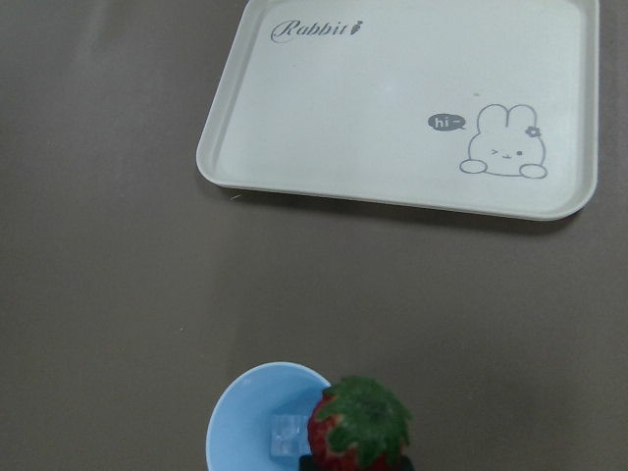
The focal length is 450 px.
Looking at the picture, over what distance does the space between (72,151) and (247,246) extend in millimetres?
220

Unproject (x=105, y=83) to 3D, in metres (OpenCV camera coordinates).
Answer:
(-0.215, -0.154, 0.465)

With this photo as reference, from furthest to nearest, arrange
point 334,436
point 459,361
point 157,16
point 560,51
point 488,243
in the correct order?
point 157,16 > point 560,51 > point 488,243 > point 459,361 > point 334,436

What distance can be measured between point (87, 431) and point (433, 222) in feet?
0.978

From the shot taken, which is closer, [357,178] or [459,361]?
[459,361]

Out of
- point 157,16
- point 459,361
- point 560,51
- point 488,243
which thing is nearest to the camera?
point 459,361

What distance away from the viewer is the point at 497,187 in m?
0.329

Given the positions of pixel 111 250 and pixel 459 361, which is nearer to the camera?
pixel 459 361

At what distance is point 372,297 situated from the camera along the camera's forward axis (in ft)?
1.059

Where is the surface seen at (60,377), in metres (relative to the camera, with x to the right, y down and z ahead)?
(-0.200, 0.113, 0.356)

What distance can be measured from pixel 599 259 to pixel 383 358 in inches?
6.14

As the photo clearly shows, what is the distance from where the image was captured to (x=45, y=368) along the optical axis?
1.187 ft

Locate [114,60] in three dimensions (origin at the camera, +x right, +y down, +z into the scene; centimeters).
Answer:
(-21.0, -18.2, 47.5)

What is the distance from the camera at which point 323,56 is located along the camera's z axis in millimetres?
411

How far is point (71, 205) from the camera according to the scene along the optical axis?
0.417 m

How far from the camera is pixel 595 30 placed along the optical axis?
35.2 cm

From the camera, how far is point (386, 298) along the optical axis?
12.61 inches

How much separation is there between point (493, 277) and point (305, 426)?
0.158 metres

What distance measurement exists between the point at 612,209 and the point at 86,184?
430mm

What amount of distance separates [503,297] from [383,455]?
0.192 meters

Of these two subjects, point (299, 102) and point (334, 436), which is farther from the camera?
point (299, 102)

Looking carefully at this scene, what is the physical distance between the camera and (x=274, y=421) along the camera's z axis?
0.279m

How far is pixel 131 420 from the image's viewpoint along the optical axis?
0.330m
